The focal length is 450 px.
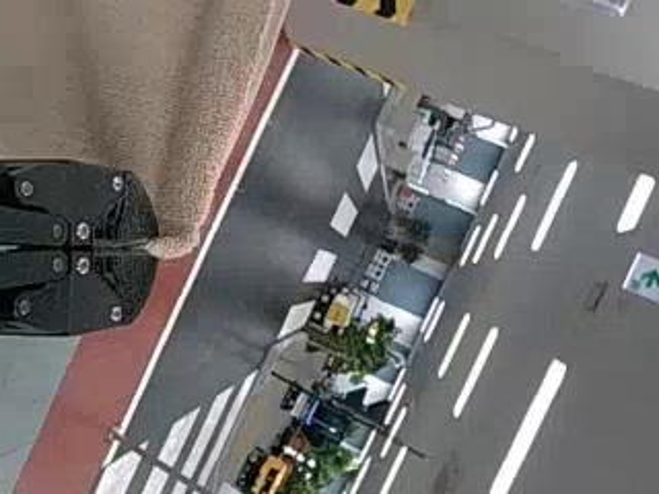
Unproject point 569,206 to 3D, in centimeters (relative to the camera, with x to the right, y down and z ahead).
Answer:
(287.7, -48.4, 547.0)

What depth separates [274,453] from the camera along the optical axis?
414.10 inches

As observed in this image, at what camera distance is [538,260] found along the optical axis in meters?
5.697

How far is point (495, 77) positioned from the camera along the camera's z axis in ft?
7.182

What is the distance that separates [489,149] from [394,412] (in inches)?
310.82

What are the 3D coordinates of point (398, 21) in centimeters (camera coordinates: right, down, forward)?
(31.3, -103.2, 204.5)

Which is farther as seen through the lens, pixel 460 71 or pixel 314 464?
pixel 314 464

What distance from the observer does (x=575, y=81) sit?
6.396 ft

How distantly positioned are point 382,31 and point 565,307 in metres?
3.136

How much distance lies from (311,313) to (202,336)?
521.3 cm

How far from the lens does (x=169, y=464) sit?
14.373ft

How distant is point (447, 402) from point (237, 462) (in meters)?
3.828

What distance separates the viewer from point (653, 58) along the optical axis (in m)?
1.799

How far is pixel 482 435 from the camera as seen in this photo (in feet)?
15.383

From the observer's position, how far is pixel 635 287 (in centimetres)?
261.4

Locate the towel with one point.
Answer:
(178,155)

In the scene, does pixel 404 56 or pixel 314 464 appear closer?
pixel 404 56

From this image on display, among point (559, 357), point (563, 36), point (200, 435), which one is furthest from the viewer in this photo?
point (200, 435)
